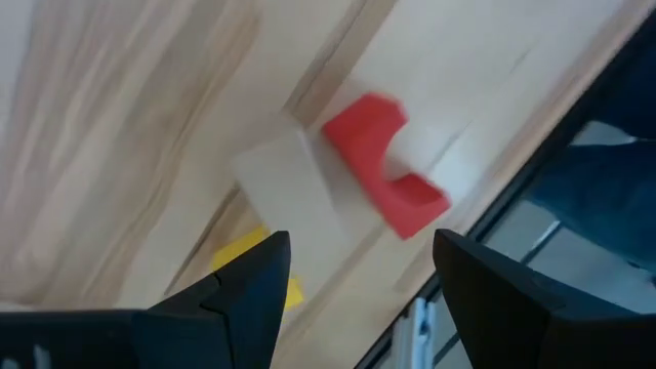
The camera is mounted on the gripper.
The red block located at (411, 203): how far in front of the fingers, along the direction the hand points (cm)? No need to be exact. About 5cm along the axis.
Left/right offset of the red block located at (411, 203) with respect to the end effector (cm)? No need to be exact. About 3cm to the right, I think.
